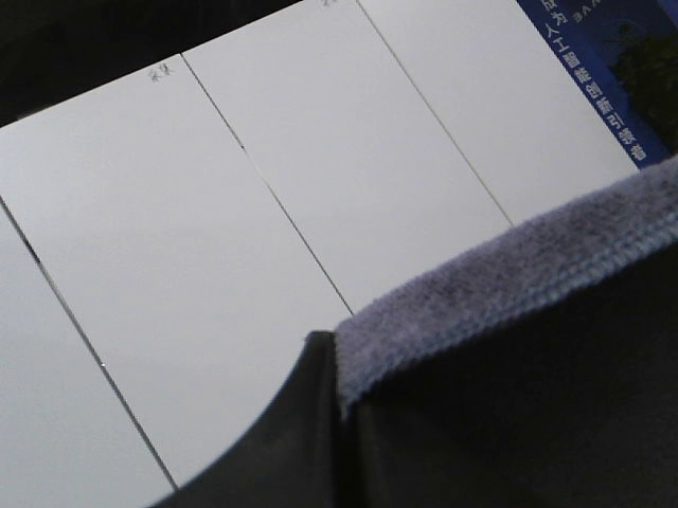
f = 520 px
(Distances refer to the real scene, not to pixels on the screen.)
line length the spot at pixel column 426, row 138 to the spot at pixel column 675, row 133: 55.6cm.
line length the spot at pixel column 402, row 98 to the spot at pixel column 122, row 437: 78.7cm.
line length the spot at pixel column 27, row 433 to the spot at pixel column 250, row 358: 33.5cm.
